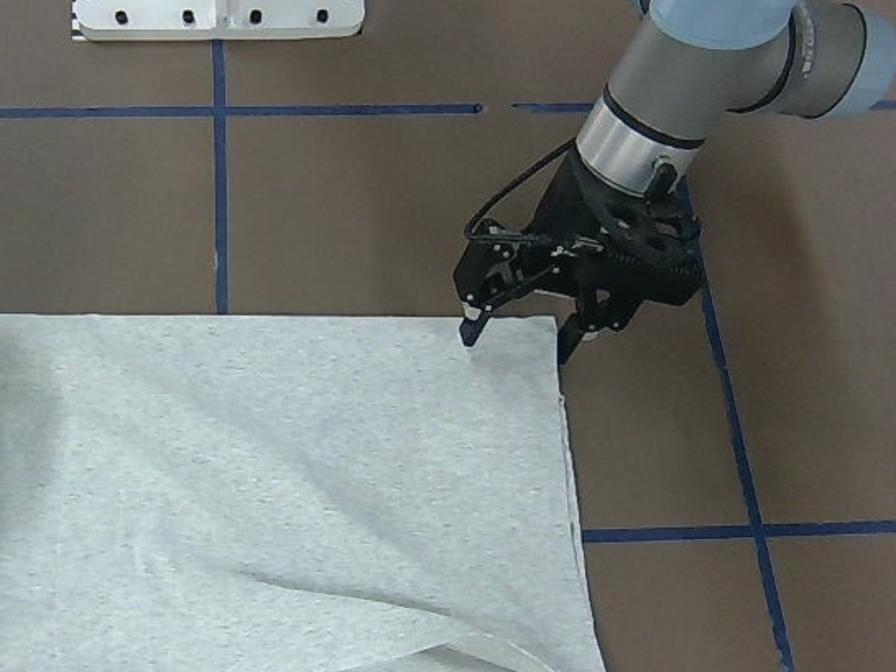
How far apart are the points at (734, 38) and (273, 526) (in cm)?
44.6
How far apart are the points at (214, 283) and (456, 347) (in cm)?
20.3
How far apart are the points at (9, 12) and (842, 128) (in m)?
0.759
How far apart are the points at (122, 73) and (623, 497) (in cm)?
56.6
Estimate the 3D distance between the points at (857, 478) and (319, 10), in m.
0.606
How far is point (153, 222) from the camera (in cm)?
94.7
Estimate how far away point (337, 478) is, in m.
0.847
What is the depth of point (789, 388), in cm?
91.5
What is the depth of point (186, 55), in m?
1.025
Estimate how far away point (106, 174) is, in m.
0.967
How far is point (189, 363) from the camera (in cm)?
88.2
